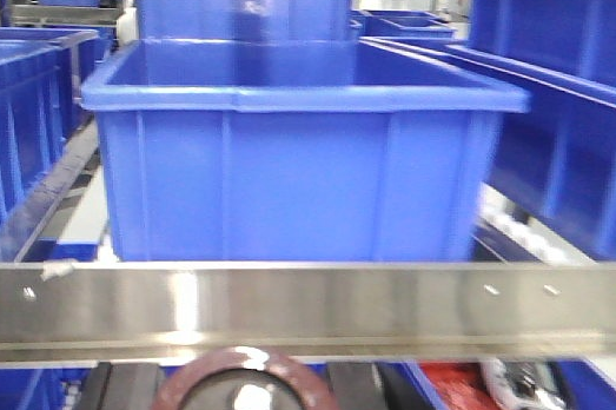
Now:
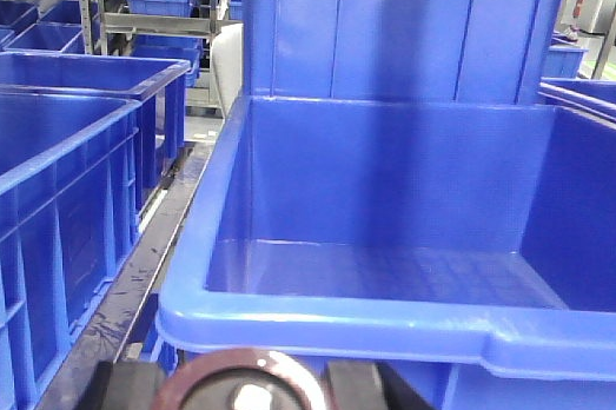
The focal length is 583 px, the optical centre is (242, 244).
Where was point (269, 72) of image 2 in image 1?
[156, 23]
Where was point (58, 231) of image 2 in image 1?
[11, 114]
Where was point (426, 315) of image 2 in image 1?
[211, 90]
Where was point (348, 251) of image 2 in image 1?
hidden
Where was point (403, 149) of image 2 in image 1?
[257, 75]
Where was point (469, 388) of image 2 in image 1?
[237, 130]
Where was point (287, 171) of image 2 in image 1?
hidden
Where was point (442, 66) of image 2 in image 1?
[278, 14]
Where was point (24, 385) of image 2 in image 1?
out of view
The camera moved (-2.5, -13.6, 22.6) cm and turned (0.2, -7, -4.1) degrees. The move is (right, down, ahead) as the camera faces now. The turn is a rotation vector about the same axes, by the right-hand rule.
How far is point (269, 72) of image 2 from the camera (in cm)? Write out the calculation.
Same point in image 1: (156, 23)
Lens distortion: small
Without the rotation = (156, 23) rotated by (-0.2, 7, 4.1) degrees = (244, 24)
Disparity in y = 24 - 72 = -48 px
Pixels from centre = 24 - 244 = -220 px
Depth = (focal length · move down - pixels from centre · move ahead) / disparity = (583 · (-13.6) - (-220) · 22.6) / (-48) = (-7928.8 - (-4972)) / (-48) = -2956.8 / (-48) = 61.6 cm
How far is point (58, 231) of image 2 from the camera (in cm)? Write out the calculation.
Same point in image 1: (11, 114)
Lens distortion: small
Without the rotation = (11, 114) rotated by (-0.2, 7, 4.1) degrees = (99, 108)
Disparity in y = 108 - 231 = -123 px
Pixels from centre = 108 - 244 = -136 px
Depth = (focal length · move down - pixels from centre · move ahead) / disparity = (583 · (-13.6) - (-136) · 22.6) / (-123) = (-7928.8 - (-3073.6)) / (-123) = -4855.2 / (-123) = 39.5 cm
